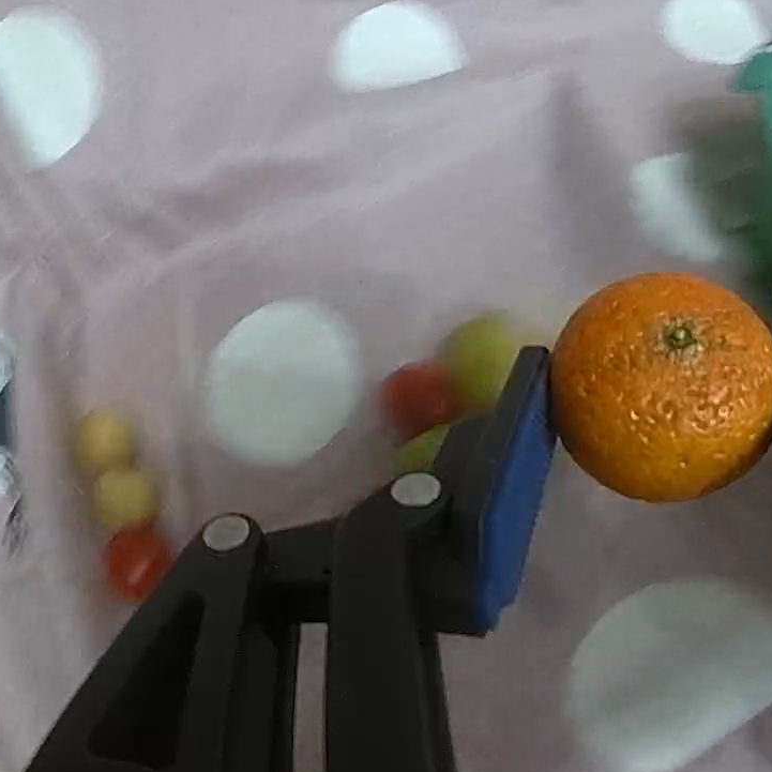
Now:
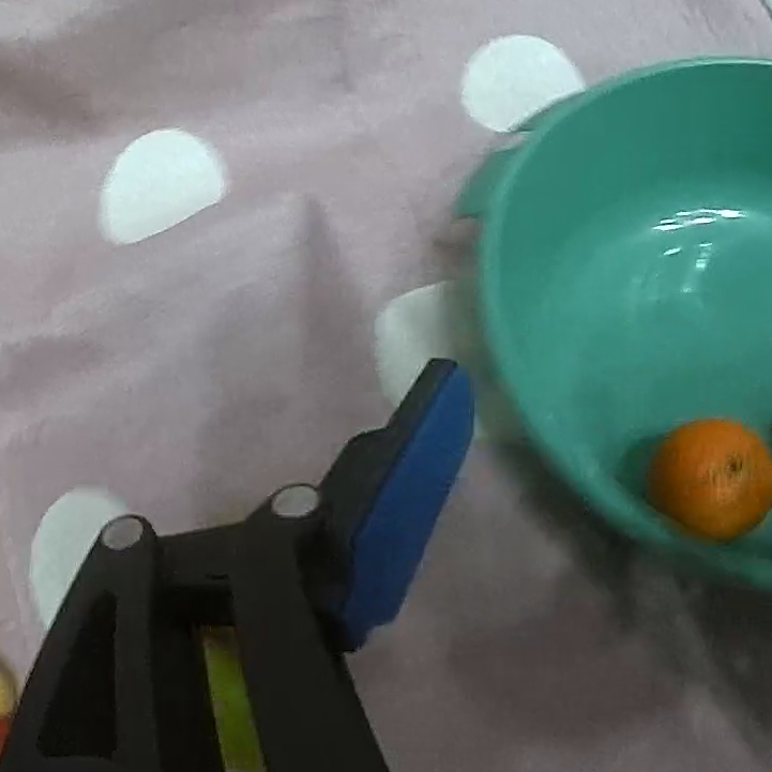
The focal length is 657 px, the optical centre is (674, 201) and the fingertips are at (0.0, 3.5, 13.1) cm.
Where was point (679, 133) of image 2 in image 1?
out of view
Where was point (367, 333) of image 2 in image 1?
[619, 183]
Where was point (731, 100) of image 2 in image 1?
out of view
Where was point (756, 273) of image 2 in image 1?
out of view
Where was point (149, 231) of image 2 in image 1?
[384, 84]
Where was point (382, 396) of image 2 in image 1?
[634, 236]
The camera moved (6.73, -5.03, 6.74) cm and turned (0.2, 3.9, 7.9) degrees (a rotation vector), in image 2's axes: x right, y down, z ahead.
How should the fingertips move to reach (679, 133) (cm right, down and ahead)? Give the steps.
Same point in image 1: out of view, so can't triangulate
Depth ≈ 27.1 cm
Right of the camera = (x - centre x) * depth / focal length = (679 - 674) * 27.1 / 657 = 0.2 cm
Down from the camera = (y - centre y) * depth / focal length = (133 - 201) * 27.1 / 657 = -2.8 cm
From the fingertips = (right, down, depth) - fingertips = (0.2, -2.8, 27.1) - (0.0, 3.5, 13.1) = (0.2, -6.3, 14.0) cm
Between the fingers? no
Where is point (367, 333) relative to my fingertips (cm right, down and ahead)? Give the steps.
Same point in image 1: (619, 183)
Lens distortion: too large to triangulate
Depth ≈ 21.0 cm
Right of the camera ≈ -10.8 cm
Down from the camera ≈ 4.6 cm
From the fingertips = (right, down, depth) - fingertips = (-10.8, 4.6, 21.0) - (0.0, 3.5, 13.1) = (-10.8, 1.1, 7.9) cm
Between the fingers? no
